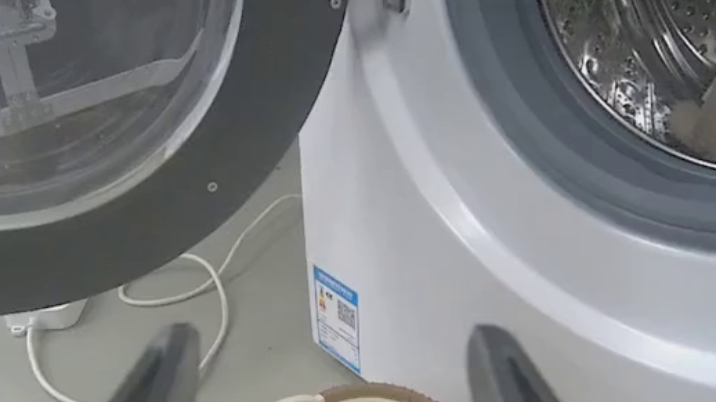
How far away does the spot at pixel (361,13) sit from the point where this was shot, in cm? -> Somewhere near 54 centimeters.
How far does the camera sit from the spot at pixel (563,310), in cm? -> About 48 centimeters from the camera.
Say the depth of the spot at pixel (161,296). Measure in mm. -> 903 millimeters from the camera.
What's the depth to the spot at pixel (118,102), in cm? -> About 40 centimeters.
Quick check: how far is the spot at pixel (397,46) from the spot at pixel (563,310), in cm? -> Approximately 23 centimeters.
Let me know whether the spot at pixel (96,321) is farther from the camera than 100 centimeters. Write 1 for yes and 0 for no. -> 0
